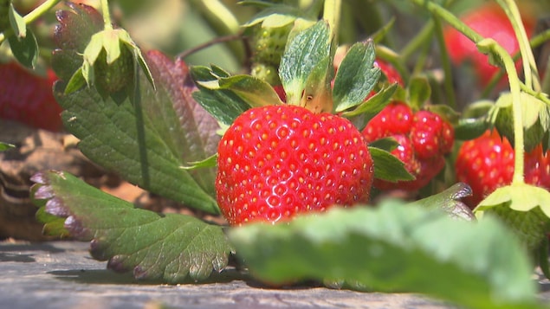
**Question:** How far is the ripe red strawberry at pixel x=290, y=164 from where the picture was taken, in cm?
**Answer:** 27.1 cm

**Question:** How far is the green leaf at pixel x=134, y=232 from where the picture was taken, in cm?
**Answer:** 27.6 cm

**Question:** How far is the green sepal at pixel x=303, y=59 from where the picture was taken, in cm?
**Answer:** 29.1 cm

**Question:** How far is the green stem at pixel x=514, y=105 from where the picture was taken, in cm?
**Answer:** 29.5 cm

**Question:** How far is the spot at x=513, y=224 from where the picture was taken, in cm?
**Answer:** 28.0 cm

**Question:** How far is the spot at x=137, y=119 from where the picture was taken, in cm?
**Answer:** 31.1 cm

